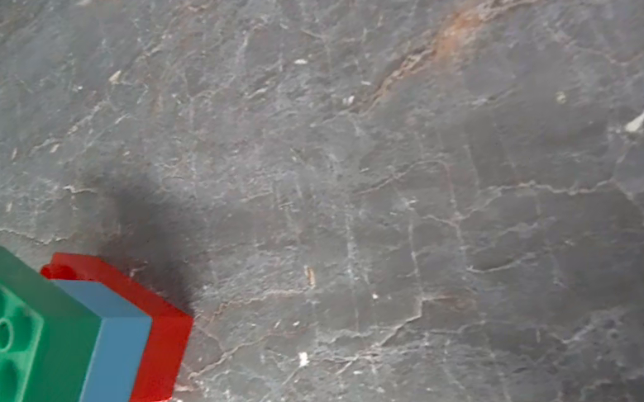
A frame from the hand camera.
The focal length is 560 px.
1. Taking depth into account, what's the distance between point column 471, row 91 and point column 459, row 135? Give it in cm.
1.4 centimeters
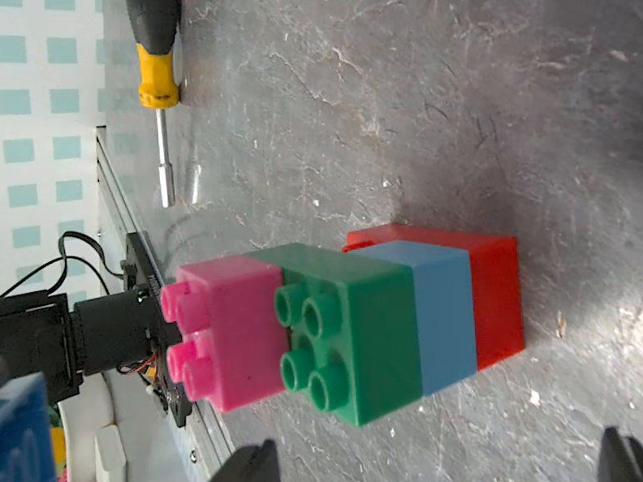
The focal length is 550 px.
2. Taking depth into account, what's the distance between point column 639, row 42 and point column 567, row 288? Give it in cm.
6.1 centimeters
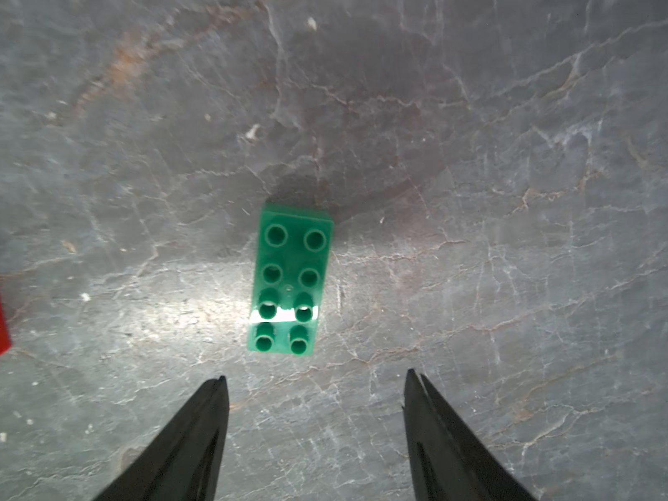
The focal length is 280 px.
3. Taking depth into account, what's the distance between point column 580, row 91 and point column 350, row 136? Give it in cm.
11.2 centimeters
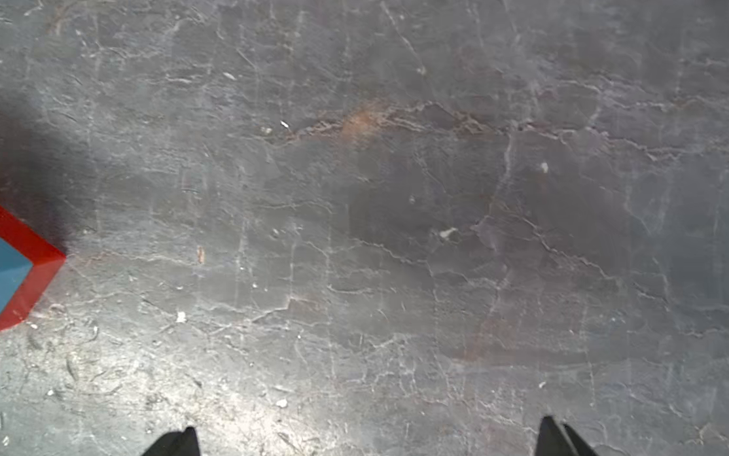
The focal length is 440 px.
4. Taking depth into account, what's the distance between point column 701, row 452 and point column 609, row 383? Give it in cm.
5.5 centimeters
